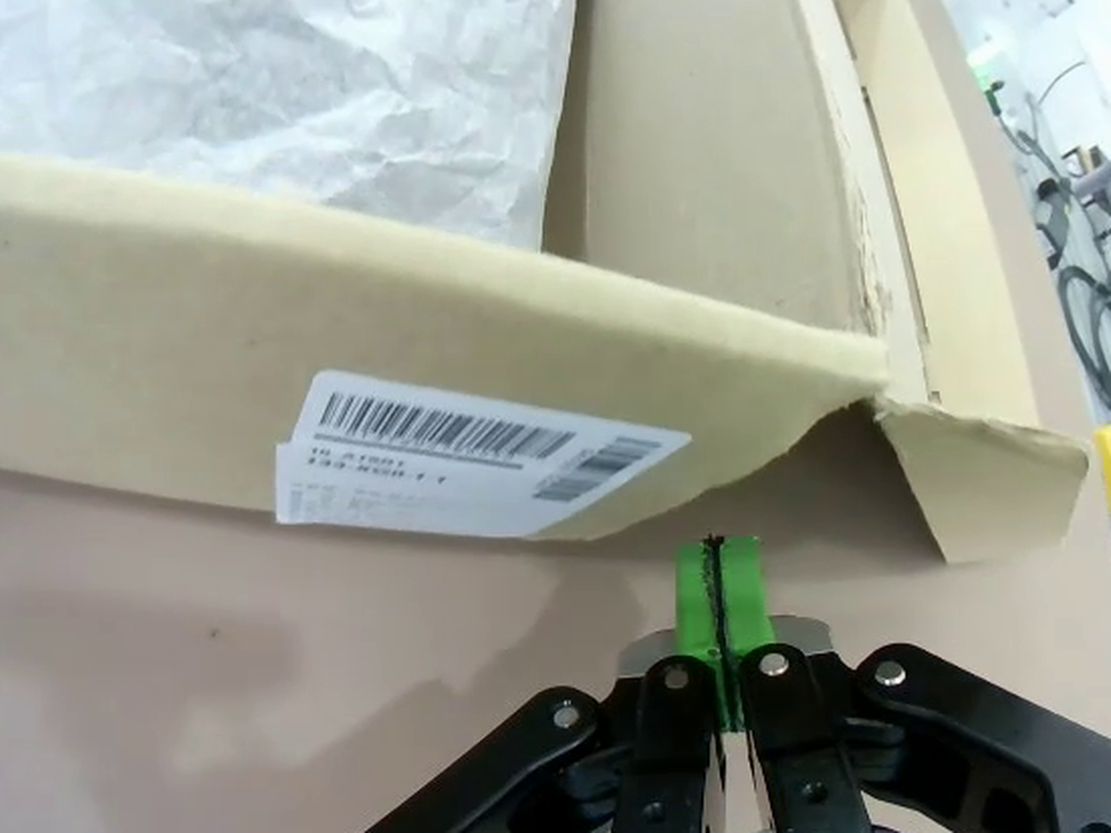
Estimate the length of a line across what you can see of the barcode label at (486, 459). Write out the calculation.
Actual span: about 5.2 cm
Endpoints: (280, 445), (646, 470)
Apparent span = sqrt((646 - 280)^2 + (470 - 445)^2) = 367 px
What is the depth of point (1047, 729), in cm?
8.0
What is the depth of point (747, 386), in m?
0.083
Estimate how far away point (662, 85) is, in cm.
14.9
